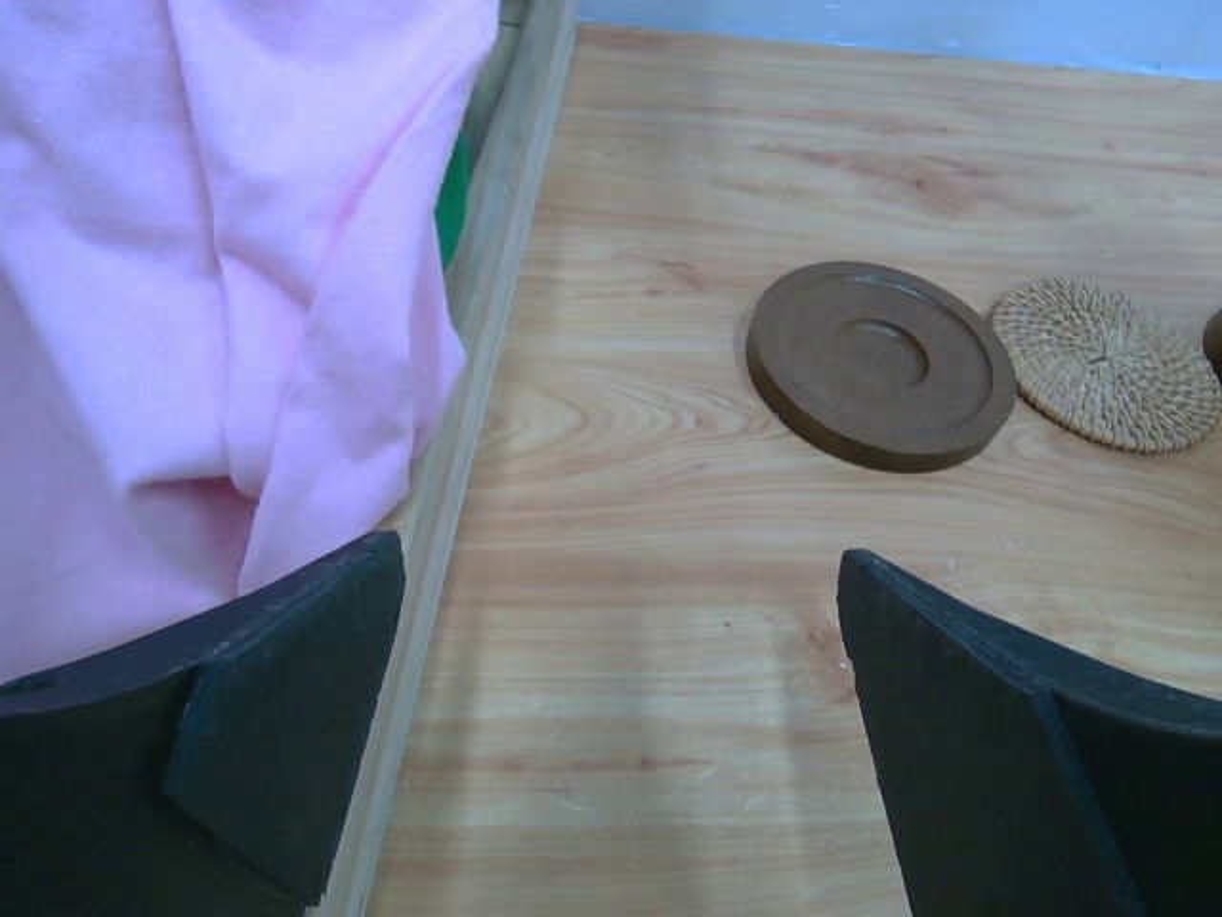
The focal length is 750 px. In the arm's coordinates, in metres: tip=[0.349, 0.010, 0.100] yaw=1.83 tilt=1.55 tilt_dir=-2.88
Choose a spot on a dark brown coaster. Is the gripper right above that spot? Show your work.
Dark brown coaster: pixel (884, 371)
Going straight down, the gripper lands at: (597, 717)
Error right in the picture ≈ 0.109 m
Error up in the picture ≈ 0.144 m
Picture right, in the arm's axes = (cos(yaw), sin(yaw)) = (cos(1.83), sin(1.83)) = (-0.256, 0.967)
Picture up, in the arm's axes = (-sin(yaw), cos(yaw)) = (-0.967, -0.256)
Move = error right × picture right + error up × picture up = 0.109 × (-0.256, 0.967) + 0.144 × (-0.967, -0.256) = (-0.167, 0.069) m
New position = tip + move = (0.349, 0.010) + (-0.167, 0.069) = (0.182, 0.079) m
Distance to move = √((-0.167)² + 0.069²) = 0.181 m
Lined up (within 0.02 m)? 0.181 ≥ 0.02, so no
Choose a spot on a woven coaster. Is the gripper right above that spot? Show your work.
Woven coaster: pixel (1117, 377)
Going straight down, the gripper lands at: (597, 717)
Error right in the picture ≈ 0.216 m
Error up in the picture ≈ 0.154 m
Picture right, in the arm's axes = (cos(yaw), sin(yaw)) = (cos(1.83), sin(1.83)) = (-0.256, 0.967)
Picture up, in the arm's axes = (-sin(yaw), cos(yaw)) = (-0.967, -0.256)
Move = error right × picture right + error up × picture up = 0.216 × (-0.256, 0.967) + 0.154 × (-0.967, -0.256) = (-0.204, 0.169) m
New position = tip + move = (0.349, 0.010) + (-0.204, 0.169) = (0.145, 0.179) m
Distance to move = √((-0.204)² + 0.169²) = 0.265 m
Lined up (within 0.02 m)? 0.265 ≥ 0.02, so no
